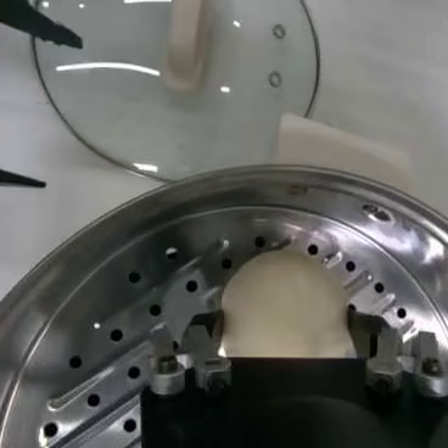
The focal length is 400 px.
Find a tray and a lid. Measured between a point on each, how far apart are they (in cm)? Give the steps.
Tray: pixel (118, 352), depth ≈ 22.5 cm
Lid: pixel (118, 84), depth ≈ 38.8 cm
Difference in the image plane ≈ 21.8 cm
Depth difference = 38.8 − 22.5 = 16.3 cm
Straight-line distance = √(difference in the image plane² + depth difference²) = √(21.8² + 16.3²) = 27.2 cm
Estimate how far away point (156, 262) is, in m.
0.229
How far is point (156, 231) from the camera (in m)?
0.221
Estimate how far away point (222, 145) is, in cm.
39.9
